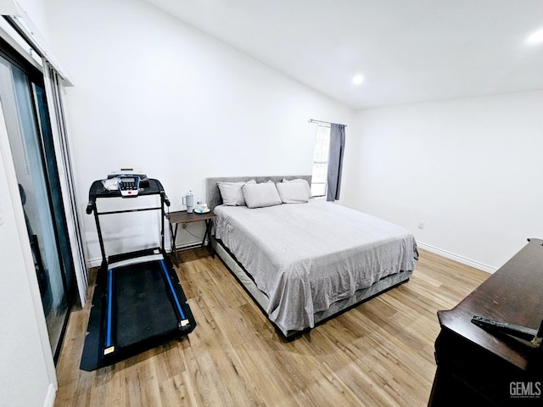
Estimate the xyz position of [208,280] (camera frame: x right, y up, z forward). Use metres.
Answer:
(-0.75, -0.91, 2.66)

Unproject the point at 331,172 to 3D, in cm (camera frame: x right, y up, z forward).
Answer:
(128, 66, 480)

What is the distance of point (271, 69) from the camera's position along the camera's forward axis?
3.62m

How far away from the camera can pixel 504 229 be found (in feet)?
9.90

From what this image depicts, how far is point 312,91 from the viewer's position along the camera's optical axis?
13.6 ft

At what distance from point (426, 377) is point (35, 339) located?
97.6 inches

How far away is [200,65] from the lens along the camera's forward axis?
120 inches

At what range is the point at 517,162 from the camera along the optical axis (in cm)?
288

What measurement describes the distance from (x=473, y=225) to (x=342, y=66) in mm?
2968

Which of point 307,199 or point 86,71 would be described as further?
point 307,199

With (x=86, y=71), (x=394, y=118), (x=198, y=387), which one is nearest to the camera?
(x=198, y=387)

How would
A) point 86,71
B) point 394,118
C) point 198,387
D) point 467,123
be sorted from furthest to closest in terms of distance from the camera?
point 394,118 → point 467,123 → point 86,71 → point 198,387

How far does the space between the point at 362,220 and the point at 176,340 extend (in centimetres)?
241

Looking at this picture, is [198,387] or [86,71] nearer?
[198,387]

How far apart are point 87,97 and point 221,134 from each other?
5.14ft

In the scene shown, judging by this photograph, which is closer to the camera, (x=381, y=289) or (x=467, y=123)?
(x=381, y=289)

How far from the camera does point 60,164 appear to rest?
1872mm

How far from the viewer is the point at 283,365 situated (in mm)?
1676

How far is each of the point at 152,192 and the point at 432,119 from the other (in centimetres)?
424

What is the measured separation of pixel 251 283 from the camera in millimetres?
2295

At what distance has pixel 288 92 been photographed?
3.88m

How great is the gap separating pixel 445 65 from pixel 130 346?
4132 mm

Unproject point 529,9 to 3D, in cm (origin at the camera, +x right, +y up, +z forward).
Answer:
(194, 146, 169)
